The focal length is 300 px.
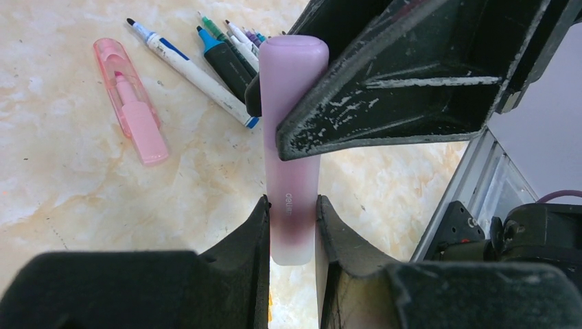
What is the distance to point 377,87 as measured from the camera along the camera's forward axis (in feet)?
0.33

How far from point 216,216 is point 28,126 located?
142 millimetres

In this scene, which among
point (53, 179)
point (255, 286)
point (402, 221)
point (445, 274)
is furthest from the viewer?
point (402, 221)

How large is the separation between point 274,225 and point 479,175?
454mm

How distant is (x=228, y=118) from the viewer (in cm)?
27.8

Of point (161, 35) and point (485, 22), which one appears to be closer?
point (485, 22)

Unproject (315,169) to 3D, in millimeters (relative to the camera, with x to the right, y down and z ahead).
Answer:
(8, 2, 127)

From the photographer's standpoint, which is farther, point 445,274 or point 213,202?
point 213,202

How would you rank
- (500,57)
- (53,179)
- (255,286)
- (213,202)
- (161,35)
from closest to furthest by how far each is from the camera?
(255,286) → (500,57) → (53,179) → (213,202) → (161,35)

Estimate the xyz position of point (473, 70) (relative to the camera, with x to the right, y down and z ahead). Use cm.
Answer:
(6.3, -3.3, 10.5)

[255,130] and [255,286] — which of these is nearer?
[255,286]

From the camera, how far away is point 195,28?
0.29 meters

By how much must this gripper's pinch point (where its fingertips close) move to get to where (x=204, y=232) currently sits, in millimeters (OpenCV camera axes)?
(-73, 34, 85)

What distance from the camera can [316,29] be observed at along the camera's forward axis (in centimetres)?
11.2

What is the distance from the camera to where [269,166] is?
0.12 metres

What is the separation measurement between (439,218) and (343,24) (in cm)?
34.7

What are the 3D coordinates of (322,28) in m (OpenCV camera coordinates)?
(0.010, -0.052, 0.113)

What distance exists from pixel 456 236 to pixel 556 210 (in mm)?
132

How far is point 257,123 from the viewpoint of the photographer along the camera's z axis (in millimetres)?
293

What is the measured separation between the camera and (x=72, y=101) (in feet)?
0.71

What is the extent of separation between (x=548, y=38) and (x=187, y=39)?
27.4cm

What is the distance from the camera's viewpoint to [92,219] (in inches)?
7.87

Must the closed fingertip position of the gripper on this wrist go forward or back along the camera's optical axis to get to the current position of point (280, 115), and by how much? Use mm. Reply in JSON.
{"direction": "back", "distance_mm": 42}

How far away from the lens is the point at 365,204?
332 mm

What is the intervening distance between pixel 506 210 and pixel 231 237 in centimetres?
53.7

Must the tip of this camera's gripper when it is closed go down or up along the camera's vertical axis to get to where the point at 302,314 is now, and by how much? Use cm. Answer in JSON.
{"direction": "down", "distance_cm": 11.1}

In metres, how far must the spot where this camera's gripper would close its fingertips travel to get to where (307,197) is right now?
0.02
